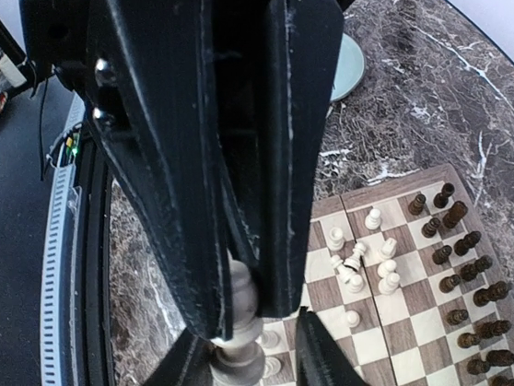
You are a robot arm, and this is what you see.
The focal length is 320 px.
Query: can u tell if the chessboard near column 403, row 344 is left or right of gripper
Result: Right.
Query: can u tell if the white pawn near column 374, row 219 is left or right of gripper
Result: Right.
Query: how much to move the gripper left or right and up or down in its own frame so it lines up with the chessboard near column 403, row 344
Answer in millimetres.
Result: Right: 136 mm, then down: 162 mm.
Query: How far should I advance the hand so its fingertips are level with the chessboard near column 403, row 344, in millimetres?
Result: 81 mm.
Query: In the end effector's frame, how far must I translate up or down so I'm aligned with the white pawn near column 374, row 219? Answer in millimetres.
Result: Down: 84 mm.
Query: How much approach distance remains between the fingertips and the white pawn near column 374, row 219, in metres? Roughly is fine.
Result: 0.18 m.
